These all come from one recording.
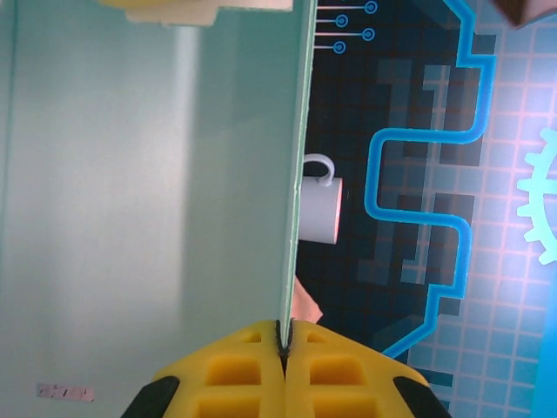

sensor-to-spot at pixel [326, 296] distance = 20.6 inches
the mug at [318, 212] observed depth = 15.5 inches
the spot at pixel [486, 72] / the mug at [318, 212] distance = 12.2 inches
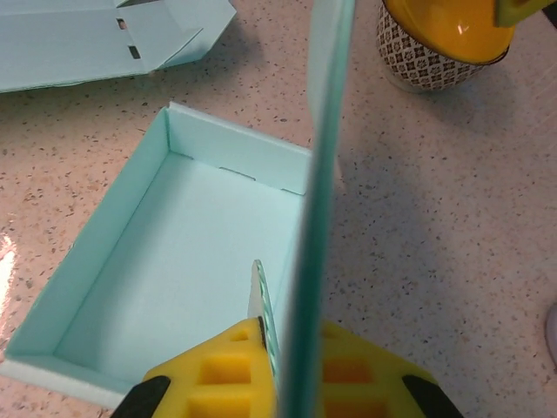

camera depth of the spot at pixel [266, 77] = 11.5 inches
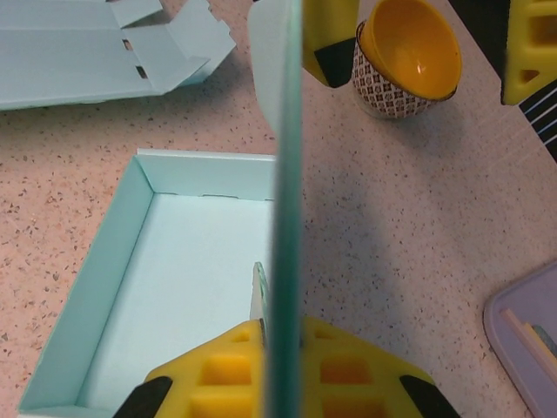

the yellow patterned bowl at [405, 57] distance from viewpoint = 14.2 inches
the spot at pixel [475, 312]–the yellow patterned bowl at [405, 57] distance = 10.3 inches
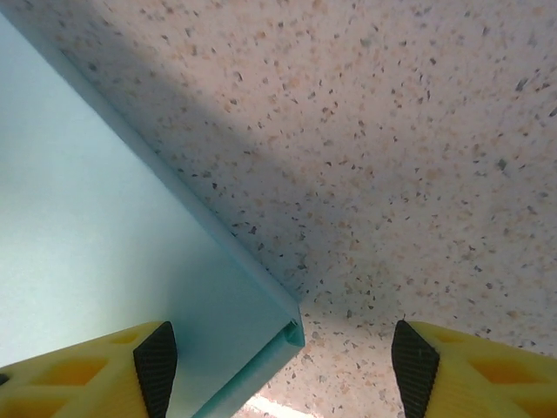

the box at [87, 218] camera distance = 3.8 inches
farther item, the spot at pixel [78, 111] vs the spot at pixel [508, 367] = the spot at pixel [78, 111]
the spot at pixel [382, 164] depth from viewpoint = 5.3 inches
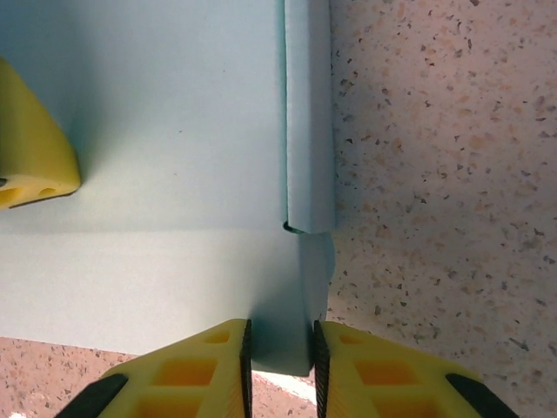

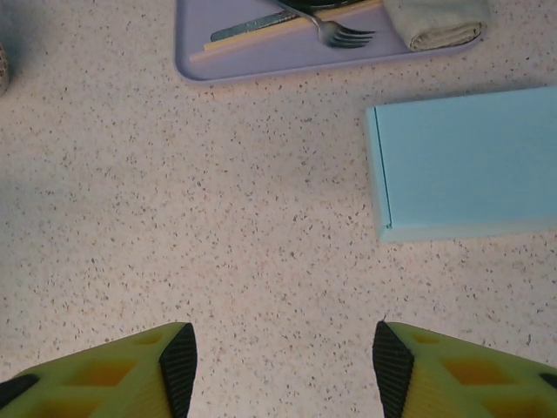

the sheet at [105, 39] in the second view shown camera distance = 10.3 inches
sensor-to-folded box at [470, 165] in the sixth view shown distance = 9.9 inches
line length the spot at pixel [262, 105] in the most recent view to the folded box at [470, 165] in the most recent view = 7.6 inches
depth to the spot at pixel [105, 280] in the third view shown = 7.5 inches
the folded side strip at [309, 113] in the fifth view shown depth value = 3.6 inches
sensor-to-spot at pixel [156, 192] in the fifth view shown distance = 4.2 inches
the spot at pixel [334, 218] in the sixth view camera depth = 11.8 inches
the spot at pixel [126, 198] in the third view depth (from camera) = 8.1 inches
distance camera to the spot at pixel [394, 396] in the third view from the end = 5.2 inches
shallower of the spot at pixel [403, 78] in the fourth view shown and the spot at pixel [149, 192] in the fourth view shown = the spot at pixel [149, 192] in the fourth view shown
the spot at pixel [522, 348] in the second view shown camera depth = 8.8 inches
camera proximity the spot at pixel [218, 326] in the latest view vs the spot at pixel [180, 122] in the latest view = the spot at pixel [218, 326] in the latest view
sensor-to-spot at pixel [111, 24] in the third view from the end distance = 5.7 inches
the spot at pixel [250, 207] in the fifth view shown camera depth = 3.8 inches
